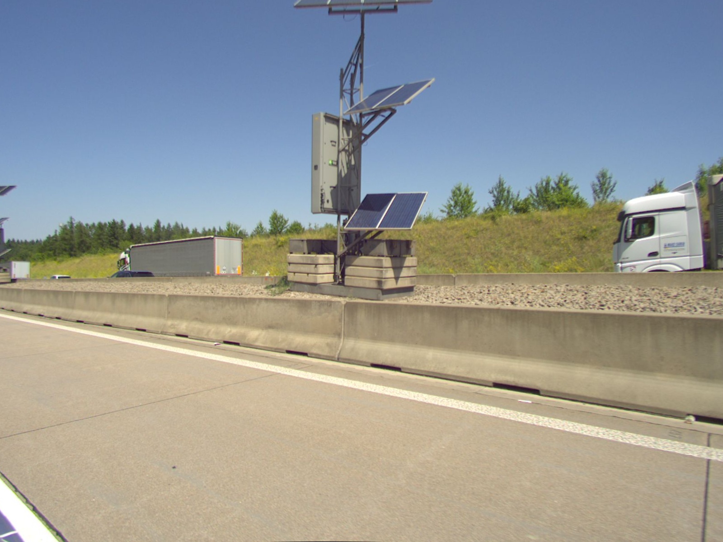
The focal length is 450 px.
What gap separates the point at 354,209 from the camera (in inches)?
387

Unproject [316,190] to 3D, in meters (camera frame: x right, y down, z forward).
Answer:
(-0.97, -1.67, 9.59)

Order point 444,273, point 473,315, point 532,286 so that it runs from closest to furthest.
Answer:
1. point 473,315
2. point 532,286
3. point 444,273

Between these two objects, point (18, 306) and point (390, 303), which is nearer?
point (390, 303)

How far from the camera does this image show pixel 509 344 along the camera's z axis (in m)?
6.02

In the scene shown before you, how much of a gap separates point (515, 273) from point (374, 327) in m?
3.59

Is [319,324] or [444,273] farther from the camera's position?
[444,273]

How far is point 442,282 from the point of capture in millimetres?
10308

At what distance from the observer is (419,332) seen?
22.5ft

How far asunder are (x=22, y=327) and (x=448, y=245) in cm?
2914

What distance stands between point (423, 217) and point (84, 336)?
35.3 m

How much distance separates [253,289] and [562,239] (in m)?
25.2

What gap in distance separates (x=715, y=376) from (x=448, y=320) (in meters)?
2.92

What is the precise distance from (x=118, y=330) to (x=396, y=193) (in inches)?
340

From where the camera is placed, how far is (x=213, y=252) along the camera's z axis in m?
32.0

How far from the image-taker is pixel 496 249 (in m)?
32.9

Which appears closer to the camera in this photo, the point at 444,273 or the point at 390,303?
the point at 390,303

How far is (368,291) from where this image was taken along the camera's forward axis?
28.9ft

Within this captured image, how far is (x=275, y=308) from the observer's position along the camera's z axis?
8.82 m

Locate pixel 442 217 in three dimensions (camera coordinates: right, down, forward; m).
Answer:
(7.36, -4.74, 41.88)

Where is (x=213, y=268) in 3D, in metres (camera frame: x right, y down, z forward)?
(-10.77, -0.17, 32.01)

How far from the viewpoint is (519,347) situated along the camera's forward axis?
5928 millimetres

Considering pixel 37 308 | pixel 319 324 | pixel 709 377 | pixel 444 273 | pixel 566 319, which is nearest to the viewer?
pixel 709 377
